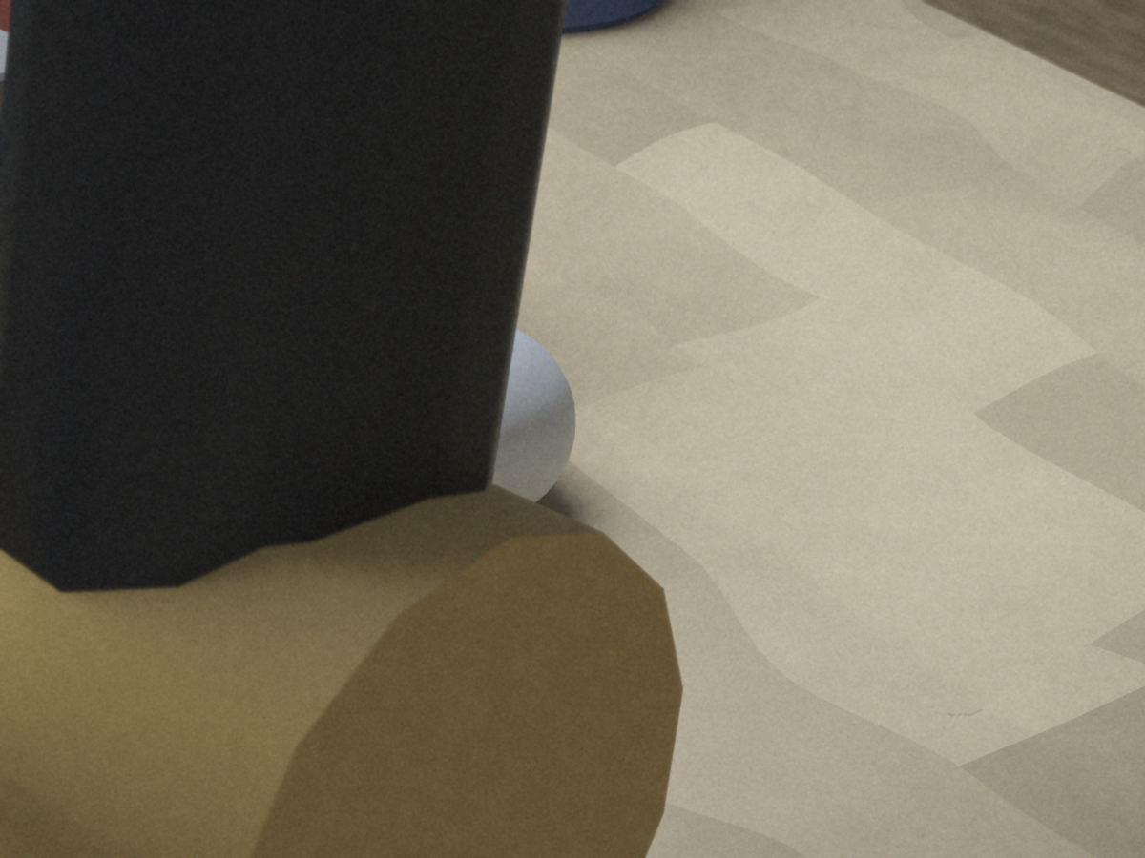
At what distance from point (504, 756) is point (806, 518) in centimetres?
29.5

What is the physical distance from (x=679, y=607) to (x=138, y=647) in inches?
11.28

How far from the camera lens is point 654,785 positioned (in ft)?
1.177

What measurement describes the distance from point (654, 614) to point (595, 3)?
21.13 inches

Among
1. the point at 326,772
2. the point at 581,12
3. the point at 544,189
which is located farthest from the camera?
the point at 581,12

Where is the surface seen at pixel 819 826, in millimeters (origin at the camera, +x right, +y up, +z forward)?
(48, -78, 520)

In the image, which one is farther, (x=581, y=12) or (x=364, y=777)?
(x=581, y=12)

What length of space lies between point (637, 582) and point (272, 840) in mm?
65

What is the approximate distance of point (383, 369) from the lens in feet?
1.014

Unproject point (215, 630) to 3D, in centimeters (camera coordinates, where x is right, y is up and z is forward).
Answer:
(-4.1, -2.3, 30.6)

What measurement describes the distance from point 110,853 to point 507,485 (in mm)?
293

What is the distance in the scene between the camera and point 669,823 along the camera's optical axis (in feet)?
1.711

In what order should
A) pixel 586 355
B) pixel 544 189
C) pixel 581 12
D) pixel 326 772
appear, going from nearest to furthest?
pixel 326 772 → pixel 586 355 → pixel 544 189 → pixel 581 12

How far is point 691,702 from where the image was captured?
0.555 m

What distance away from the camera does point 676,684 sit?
0.354m

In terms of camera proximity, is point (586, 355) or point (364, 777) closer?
point (364, 777)

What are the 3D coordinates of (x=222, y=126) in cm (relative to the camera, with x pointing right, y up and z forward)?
(-3.9, 3.3, 29.4)

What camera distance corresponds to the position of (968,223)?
2.437 ft

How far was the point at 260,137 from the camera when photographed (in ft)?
0.966

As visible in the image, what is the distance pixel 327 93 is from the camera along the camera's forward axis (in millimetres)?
294

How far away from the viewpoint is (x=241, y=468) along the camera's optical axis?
1.009 ft

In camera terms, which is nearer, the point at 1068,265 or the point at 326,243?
the point at 326,243
